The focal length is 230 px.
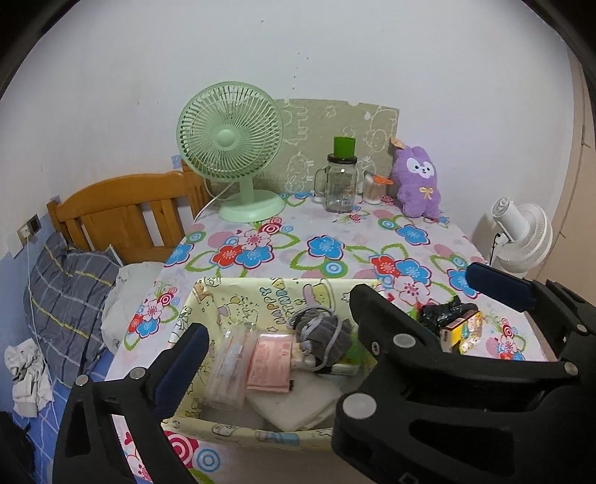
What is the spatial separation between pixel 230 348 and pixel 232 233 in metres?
0.314

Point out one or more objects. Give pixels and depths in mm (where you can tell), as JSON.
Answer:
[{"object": "small colourful carton", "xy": [457, 335], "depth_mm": 222}, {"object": "glass mug-jar", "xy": [341, 182]}, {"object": "purple plush rabbit", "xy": [417, 182], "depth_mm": 522}, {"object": "yellow cartoon-print fabric box", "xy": [224, 298], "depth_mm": 238}, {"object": "swab pot", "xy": [374, 190], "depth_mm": 581}, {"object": "grey knitted drawstring pouch", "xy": [328, 331], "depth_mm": 205}]

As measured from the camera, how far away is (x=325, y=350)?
19.6 cm

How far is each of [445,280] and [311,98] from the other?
1.789ft

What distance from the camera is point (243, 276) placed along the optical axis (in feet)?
1.238

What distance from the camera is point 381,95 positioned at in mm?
484

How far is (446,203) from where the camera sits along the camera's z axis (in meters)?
0.678

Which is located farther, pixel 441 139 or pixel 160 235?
pixel 160 235

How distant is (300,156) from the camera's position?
605 millimetres

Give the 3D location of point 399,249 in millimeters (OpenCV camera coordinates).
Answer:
(203, -23, 437)

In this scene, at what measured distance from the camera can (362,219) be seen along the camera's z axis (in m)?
0.533

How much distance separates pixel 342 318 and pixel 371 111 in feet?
1.869

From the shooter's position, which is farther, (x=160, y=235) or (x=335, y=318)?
(x=160, y=235)

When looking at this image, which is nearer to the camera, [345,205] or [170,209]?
[345,205]

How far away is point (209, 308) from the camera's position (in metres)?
0.233

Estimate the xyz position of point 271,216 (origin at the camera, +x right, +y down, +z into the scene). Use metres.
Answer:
(-0.069, -0.105, 0.544)

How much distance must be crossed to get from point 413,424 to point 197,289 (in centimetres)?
22.3

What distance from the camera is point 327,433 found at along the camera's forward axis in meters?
0.113
